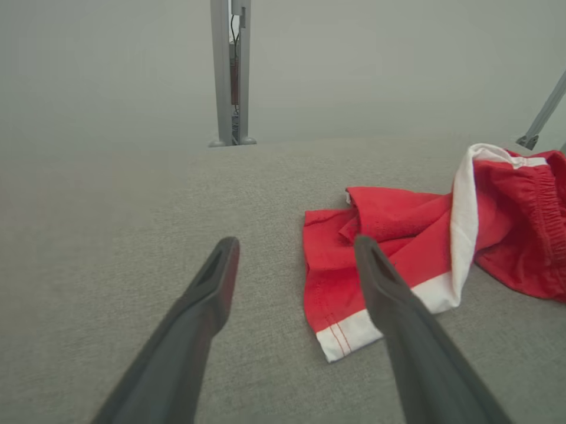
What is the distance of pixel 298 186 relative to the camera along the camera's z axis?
0.337 metres

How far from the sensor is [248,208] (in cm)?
29.8

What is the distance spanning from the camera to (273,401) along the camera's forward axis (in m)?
0.167

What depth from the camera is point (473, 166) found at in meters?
0.238

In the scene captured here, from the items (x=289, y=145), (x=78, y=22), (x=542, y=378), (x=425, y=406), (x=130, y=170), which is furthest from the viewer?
(x=78, y=22)

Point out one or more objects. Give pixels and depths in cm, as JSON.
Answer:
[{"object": "garment", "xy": [513, 235], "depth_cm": 23.8}]

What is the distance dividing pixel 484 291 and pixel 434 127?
0.756 metres

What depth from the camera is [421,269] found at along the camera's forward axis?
21.3cm

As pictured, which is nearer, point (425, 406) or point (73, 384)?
point (425, 406)

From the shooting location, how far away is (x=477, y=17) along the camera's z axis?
2.231 ft

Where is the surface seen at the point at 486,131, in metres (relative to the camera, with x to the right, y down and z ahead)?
(0.680, -0.273, 0.920)

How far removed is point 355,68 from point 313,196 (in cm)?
51.3

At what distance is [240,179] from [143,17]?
0.408m

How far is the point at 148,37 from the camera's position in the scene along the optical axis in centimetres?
54.8

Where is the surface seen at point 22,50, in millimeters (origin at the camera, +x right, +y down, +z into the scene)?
(-445, -276, 504)

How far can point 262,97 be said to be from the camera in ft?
2.246

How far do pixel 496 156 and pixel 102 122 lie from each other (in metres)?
0.683

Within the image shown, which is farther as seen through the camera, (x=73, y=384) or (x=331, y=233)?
(x=331, y=233)
